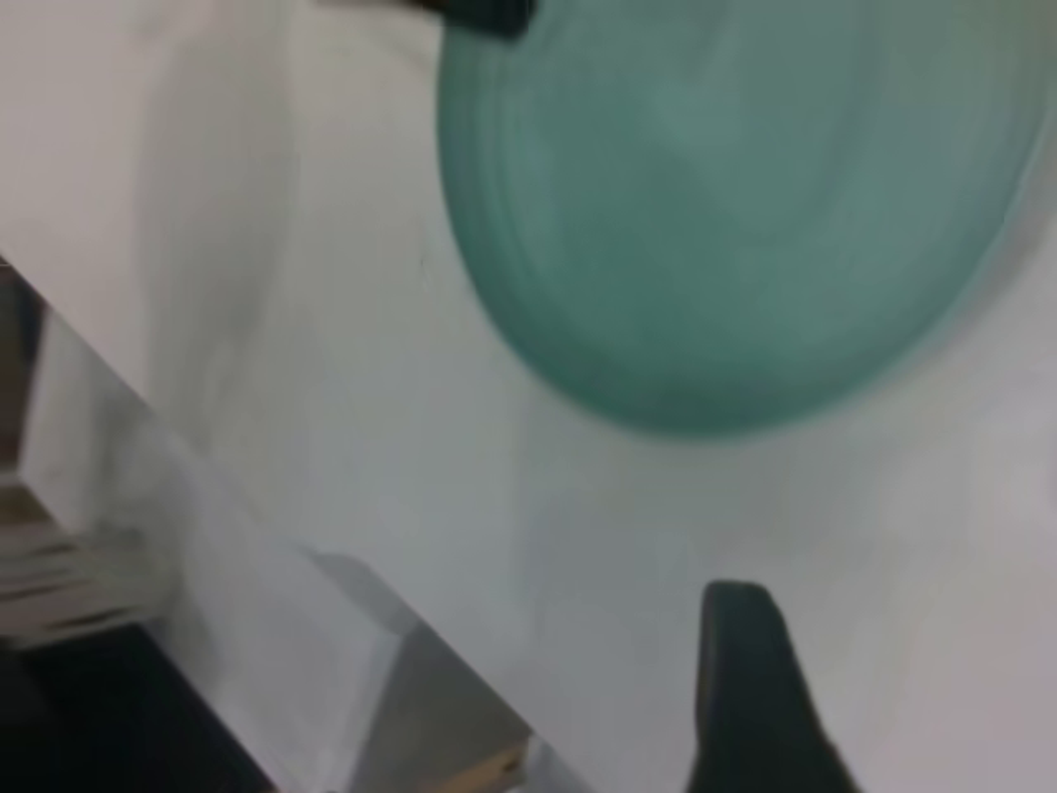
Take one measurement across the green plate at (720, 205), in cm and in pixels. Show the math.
Physical size ≈ 18.8 cm
Opposite edges: (451, 217), (1004, 217)
Size in the image = 1004 - 451 = 553 px
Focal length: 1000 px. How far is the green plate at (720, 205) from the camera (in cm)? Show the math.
Distance from the camera = focal length · physical size / size in the image = 1000 · 18.8 / 553 = 34.0 cm
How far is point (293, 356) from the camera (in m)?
0.46
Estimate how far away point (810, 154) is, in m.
0.30
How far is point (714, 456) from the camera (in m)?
0.33
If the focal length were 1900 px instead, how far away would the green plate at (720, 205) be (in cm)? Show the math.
Distance from the camera = focal length · physical size / size in the image = 1900 · 18.8 / 553 = 64.6 cm
